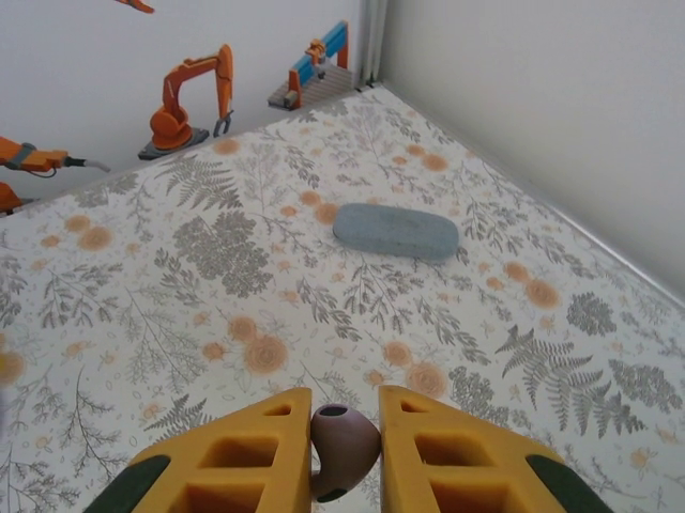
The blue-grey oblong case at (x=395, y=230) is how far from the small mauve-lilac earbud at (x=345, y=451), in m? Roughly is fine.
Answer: Approximately 0.45 meters.
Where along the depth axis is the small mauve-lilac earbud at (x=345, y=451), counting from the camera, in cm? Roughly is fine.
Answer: 9 centimeters.
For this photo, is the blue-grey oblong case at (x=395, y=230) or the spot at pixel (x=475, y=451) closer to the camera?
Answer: That's the spot at pixel (x=475, y=451).
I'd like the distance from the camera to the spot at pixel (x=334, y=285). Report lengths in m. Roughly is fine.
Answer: Looks like 0.51 meters.
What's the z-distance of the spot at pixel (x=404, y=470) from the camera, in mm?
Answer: I'd say 60 millimeters.
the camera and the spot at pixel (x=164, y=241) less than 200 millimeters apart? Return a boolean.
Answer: false
